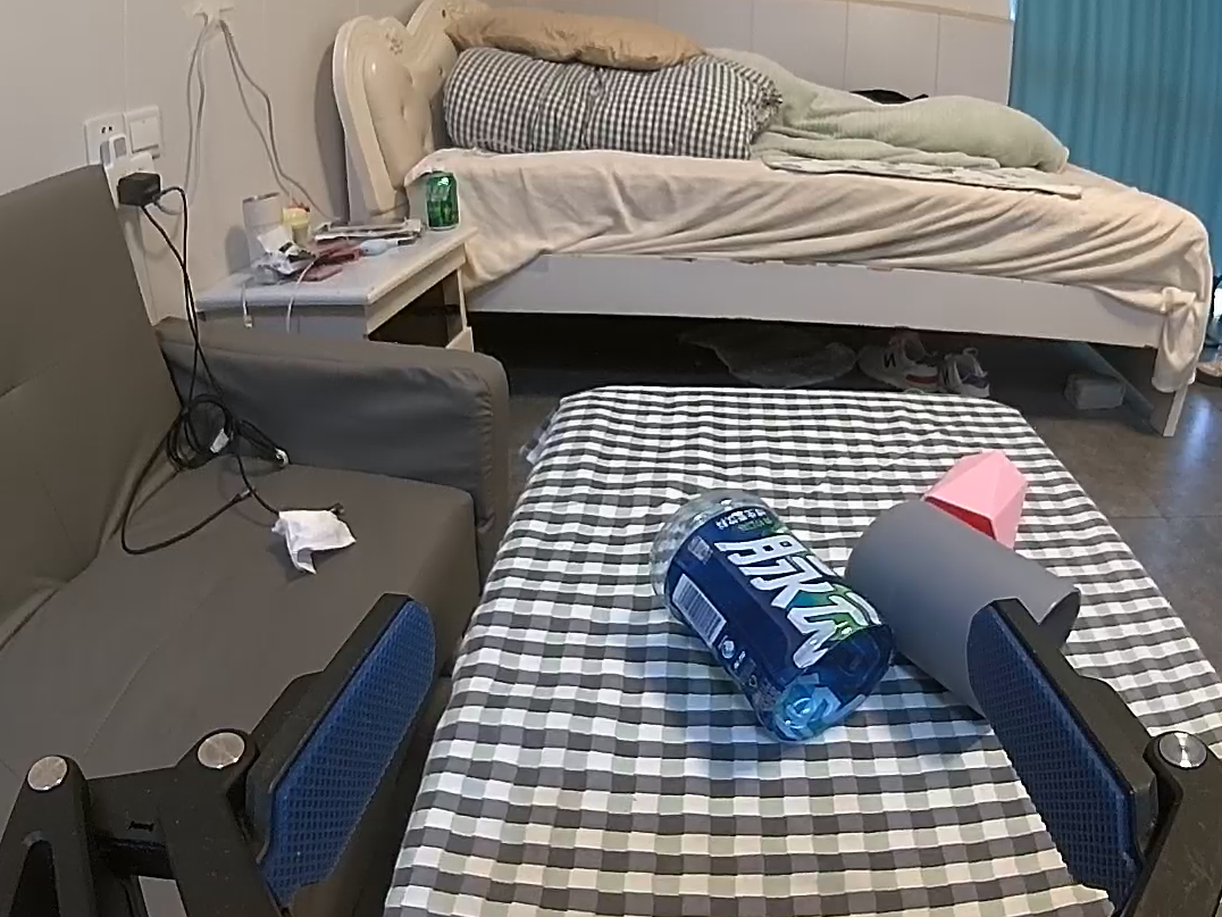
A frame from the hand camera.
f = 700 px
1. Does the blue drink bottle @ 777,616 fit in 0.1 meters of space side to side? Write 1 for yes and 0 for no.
1
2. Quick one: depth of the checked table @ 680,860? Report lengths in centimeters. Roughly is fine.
about 22 centimeters
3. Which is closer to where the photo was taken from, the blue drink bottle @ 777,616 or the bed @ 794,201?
the blue drink bottle
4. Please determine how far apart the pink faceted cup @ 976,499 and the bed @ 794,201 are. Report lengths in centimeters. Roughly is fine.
about 121 centimeters
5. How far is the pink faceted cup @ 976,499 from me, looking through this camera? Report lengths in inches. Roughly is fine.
about 14 inches
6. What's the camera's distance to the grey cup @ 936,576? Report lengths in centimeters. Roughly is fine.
about 29 centimeters
